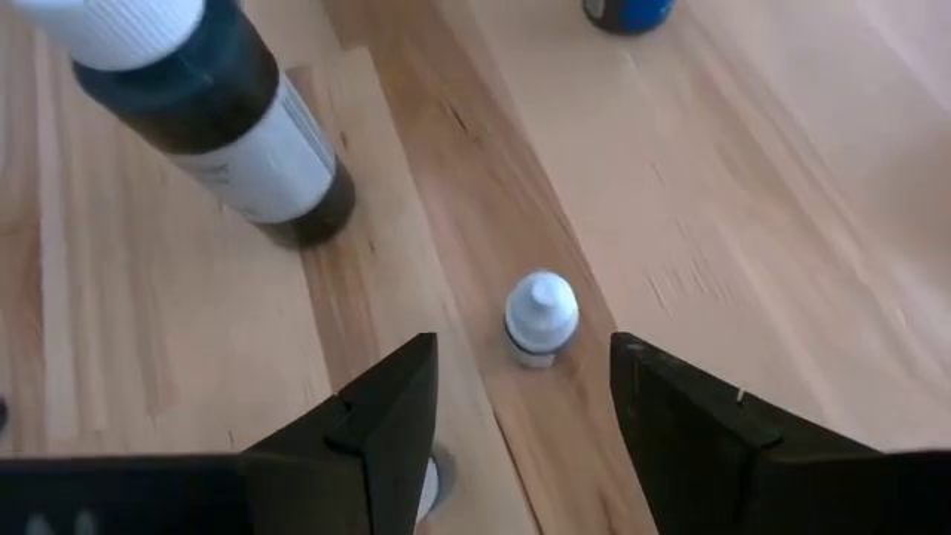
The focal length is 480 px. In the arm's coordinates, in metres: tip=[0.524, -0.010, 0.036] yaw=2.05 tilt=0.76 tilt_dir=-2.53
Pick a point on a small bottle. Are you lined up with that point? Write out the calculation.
Small bottle: pixel (543, 303)
Spot straight below the gripper: (530, 354)
Gap right in the picture ≈ 0.004 m
Gap up in the picture ≈ 0.009 m
Picture right, in the arm's axes = (cos(yaw), sin(yaw)) = (cos(2.05), sin(2.05)) = (-0.461, 0.887)
Picture up, in the arm's axes = (-sin(yaw), cos(yaw)) = (-0.887, -0.461)
Move = gap right × picture right + gap up × picture up = 0.004 × (-0.461, 0.887) + 0.009 × (-0.887, -0.461) = (-0.010, -0.001) m
Target = tip + move = (0.524, -0.010) + (-0.010, -0.001) = (0.514, -0.011) m
Length of the move = √((-0.010)² + (-0.001)²) = 0.010 m
Lined up (within 0.02 m)? 0.010 < 0.02, so yes
